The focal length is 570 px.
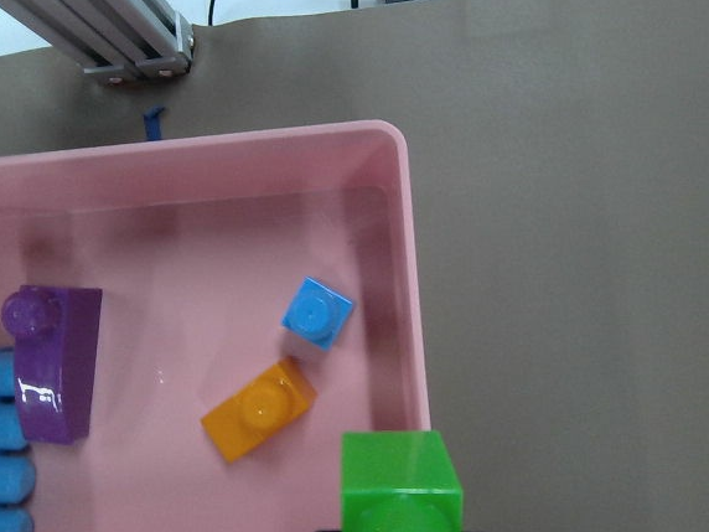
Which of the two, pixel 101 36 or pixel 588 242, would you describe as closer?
pixel 101 36

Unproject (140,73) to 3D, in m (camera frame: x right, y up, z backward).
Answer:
(-0.139, 0.125, -0.370)

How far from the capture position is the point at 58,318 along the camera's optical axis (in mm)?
337

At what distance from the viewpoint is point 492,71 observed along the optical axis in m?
0.363

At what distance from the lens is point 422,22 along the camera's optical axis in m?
0.368

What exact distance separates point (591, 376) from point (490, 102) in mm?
181

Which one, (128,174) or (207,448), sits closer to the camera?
(128,174)

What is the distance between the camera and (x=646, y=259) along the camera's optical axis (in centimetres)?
35.0

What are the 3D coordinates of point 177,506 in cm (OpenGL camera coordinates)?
(-11.1, -15.1, -36.4)

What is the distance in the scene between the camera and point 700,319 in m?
0.346

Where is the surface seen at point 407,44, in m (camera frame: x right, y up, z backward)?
(0.034, 0.144, -0.368)

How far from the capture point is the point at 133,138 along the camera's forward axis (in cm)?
37.9

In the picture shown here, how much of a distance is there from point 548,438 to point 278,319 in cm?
18.1

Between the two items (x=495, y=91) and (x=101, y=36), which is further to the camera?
(x=495, y=91)

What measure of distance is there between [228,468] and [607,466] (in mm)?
231

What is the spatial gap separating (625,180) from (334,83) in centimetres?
19.3

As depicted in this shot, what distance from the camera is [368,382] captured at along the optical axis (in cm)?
35.7

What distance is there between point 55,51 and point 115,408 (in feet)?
0.796

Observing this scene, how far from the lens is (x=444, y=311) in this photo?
35.7 cm

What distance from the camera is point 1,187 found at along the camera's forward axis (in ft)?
1.030

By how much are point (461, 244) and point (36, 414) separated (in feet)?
0.908
